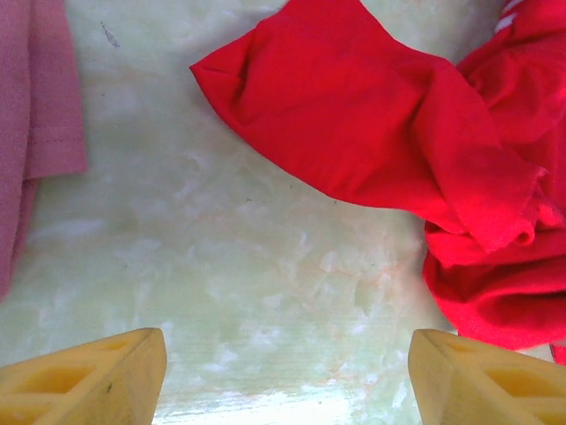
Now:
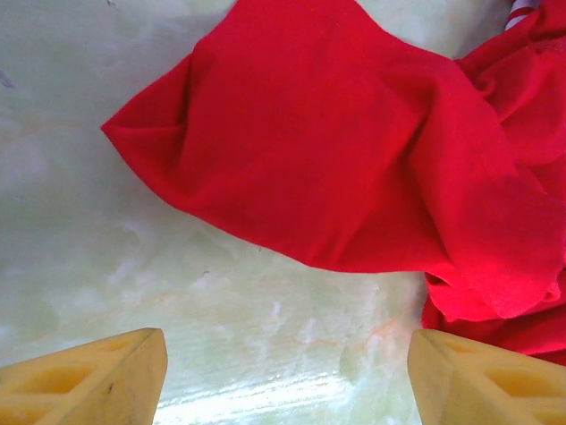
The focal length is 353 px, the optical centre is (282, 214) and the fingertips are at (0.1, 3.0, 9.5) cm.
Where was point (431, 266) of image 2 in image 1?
[429, 201]
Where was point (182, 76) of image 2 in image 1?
[247, 43]
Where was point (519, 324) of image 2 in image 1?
[507, 270]
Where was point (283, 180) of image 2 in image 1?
[312, 123]
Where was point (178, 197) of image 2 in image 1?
[237, 124]
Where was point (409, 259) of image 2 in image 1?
[410, 198]
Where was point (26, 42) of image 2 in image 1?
[129, 17]
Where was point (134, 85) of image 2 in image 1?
[200, 52]
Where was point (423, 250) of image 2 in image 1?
[422, 191]
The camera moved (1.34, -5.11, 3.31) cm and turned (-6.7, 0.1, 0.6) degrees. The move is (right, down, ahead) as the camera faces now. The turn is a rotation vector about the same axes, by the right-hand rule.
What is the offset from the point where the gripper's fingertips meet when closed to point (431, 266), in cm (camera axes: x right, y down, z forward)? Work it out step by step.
Match in image 1: (429, 201)
Lens distortion: small
Without the rotation = (429, 201) rotated by (6.7, -0.1, -0.6) degrees = (430, 158)
Disparity in y = 158 - 266 = -108 px
Pixels from centre = 158 - 214 = -56 px
Depth = (focal length * move down - pixels from centre * move ahead) / disparity = (353 * (-5.11) - (-56) * 3.31) / (-108) = (-1803.83 - (-185.36)) / (-108) = -1618.47 / (-108) = 15.0 cm
Right of the camera = (x - centre x) * depth / focal length = (431 - 282) * 15.0 / 353 = 6.3 cm
Down from the camera = (y - centre y) * depth / focal length = (266 - 214) * 15.0 / 353 = 2.2 cm
From the fingertips = (right, down, depth) - fingertips = (6.3, 2.2, 15.0) - (0.1, 3.0, 9.5) = (6.2, -0.8, 5.5) cm
Would the fingertips close on that exact spot? no
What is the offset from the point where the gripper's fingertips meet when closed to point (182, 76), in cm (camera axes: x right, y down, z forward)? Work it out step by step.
Match in image 1: (247, 43)
Lens distortion: small
Without the rotation = (247, 43) rotated by (6.7, -0.1, -0.6) degrees = (242, -11)
Disparity in y = -11 - 76 = -87 px
Pixels from centre = -11 - 214 = -225 px
Depth = (focal length * move down - pixels from centre * move ahead) / disparity = (353 * (-5.11) - (-225) * 3.31) / (-87) = (-1803.83 - (-744.75)) / (-87) = -1059.08 / (-87) = 12.2 cm
Right of the camera = (x - centre x) * depth / focal length = (182 - 282) * 12.2 / 353 = -3.5 cm
Down from the camera = (y - centre y) * depth / focal length = (76 - 214) * 12.2 / 353 = -4.8 cm
From the fingertips = (right, down, depth) - fingertips = (-3.5, -4.8, 12.2) - (0.1, 3.0, 9.5) = (-3.6, -7.8, 2.7) cm
Would the fingertips close on that exact spot? no
